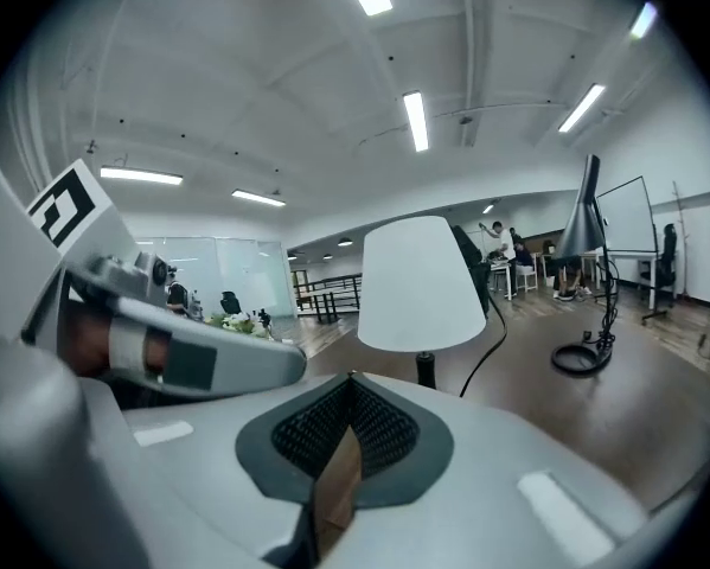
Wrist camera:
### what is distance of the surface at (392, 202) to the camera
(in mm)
Its depth is about 3836 millimeters.

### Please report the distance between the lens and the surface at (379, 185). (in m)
I'd estimate 3.848 meters.

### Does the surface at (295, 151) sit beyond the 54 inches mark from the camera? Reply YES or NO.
YES

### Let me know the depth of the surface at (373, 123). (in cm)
Its depth is about 251.1 centimeters.

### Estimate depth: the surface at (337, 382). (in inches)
Its depth is about 3.8 inches.

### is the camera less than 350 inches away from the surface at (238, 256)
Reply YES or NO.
YES

